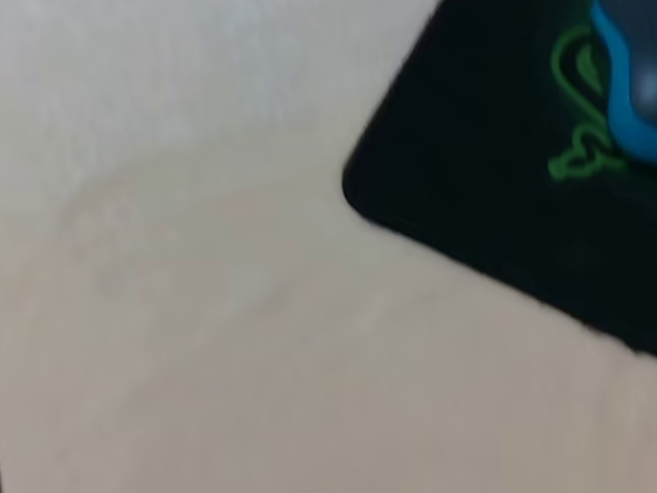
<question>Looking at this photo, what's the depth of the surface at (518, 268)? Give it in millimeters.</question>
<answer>366</answer>
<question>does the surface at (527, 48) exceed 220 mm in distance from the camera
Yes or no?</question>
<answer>Yes.</answer>
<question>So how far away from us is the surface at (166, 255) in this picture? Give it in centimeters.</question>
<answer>36.6</answer>
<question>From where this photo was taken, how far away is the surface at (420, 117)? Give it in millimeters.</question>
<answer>395</answer>
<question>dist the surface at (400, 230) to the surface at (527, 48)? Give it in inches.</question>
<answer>4.4</answer>
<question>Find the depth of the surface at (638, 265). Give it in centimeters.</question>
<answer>36.8</answer>
